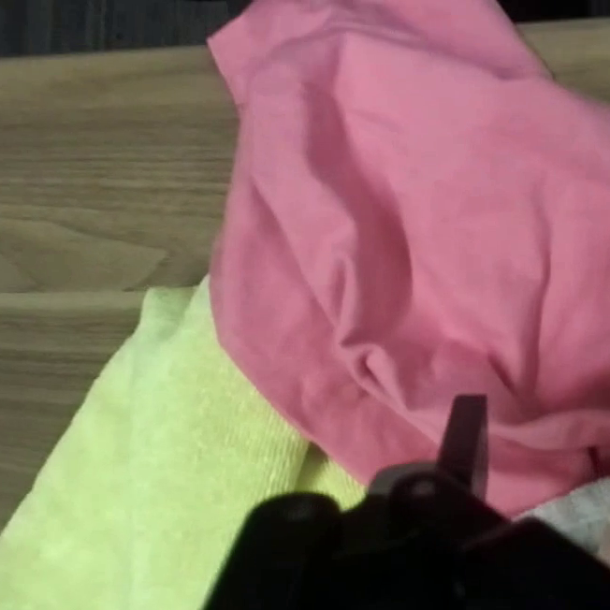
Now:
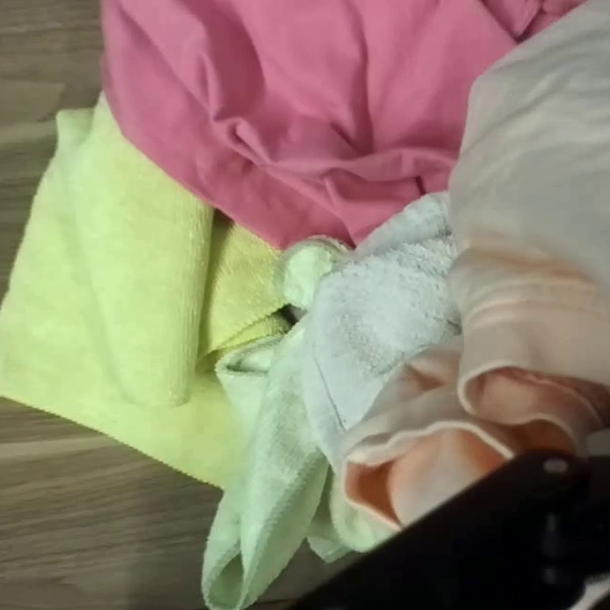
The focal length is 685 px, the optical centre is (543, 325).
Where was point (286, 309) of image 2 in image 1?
hidden
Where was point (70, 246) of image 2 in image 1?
[120, 450]
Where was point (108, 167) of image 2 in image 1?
[190, 376]
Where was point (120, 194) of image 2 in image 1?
[195, 413]
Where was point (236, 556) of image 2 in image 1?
out of view
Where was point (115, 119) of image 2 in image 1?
[213, 318]
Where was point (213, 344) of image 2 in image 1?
out of view
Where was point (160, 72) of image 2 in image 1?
[284, 269]
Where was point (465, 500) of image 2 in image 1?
on the gripper
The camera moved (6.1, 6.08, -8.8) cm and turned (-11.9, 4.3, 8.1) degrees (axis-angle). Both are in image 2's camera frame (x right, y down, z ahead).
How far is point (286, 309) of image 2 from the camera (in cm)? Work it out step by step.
Same point in image 1: hidden, so can't triangulate
Depth by eye ≈ 37.1 cm
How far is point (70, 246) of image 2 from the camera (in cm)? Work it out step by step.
Same point in image 1: (120, 450)
Lens distortion: small
Without the rotation = (120, 450) rotated by (11.9, -4.3, -8.1) degrees = (70, 373)
Disparity in y = 373 - 246 = 127 px
Pixels from centre = 373 - 325 = 48 px
Depth = (focal length × move down - pixels from centre × move ahead) / disparity = (685 × 6.08 - 48 × (-8.8)) / 127 = (4164.8 - (-422.4)) / 127 = 4587.2 / 127 = 36.1 cm
